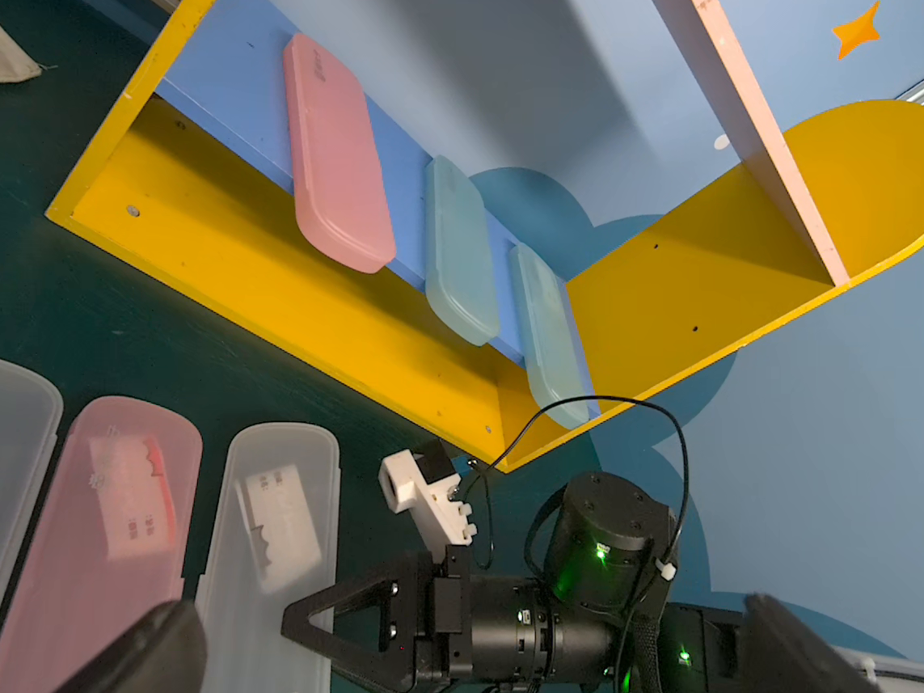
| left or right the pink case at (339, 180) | Left |
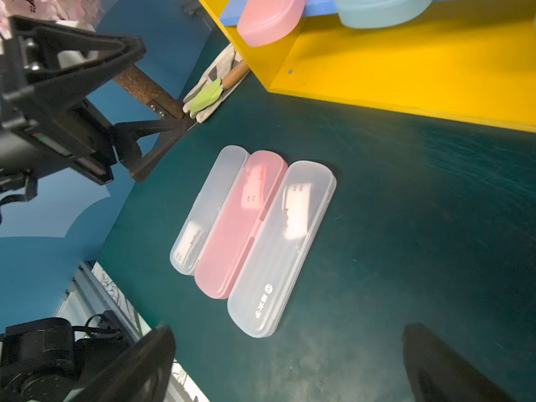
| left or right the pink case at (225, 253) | Left |
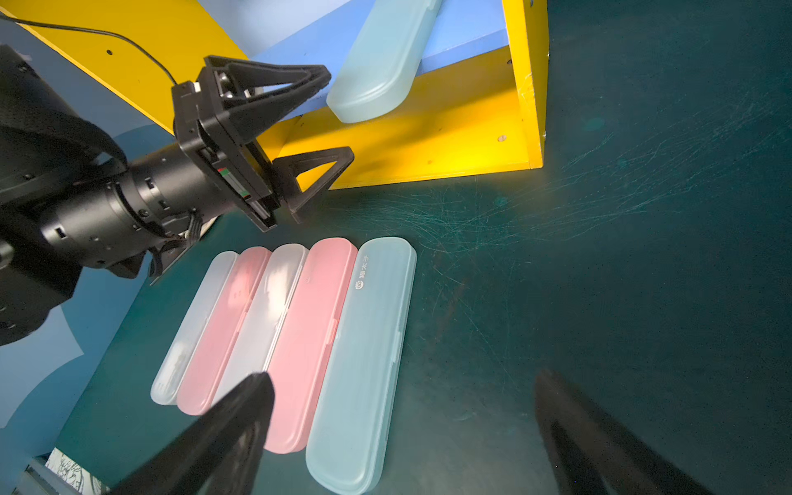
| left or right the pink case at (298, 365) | Left |
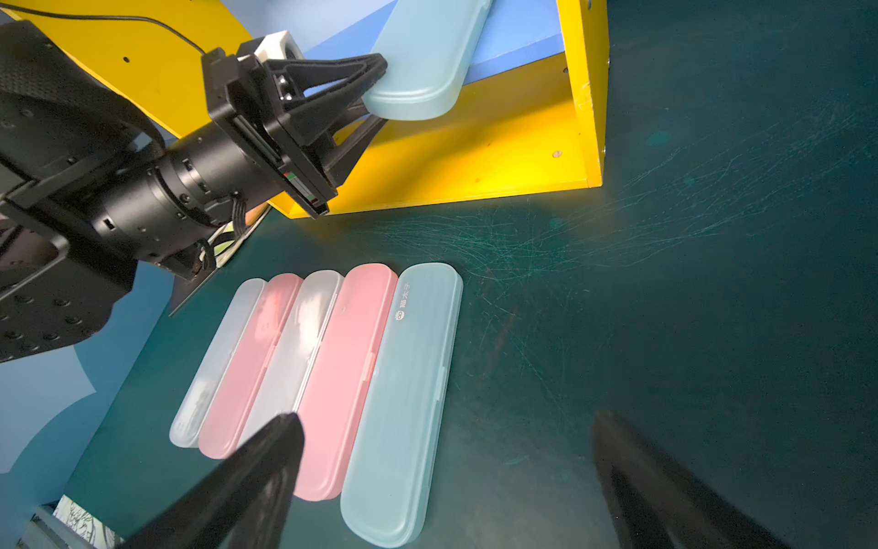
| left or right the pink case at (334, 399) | Left |
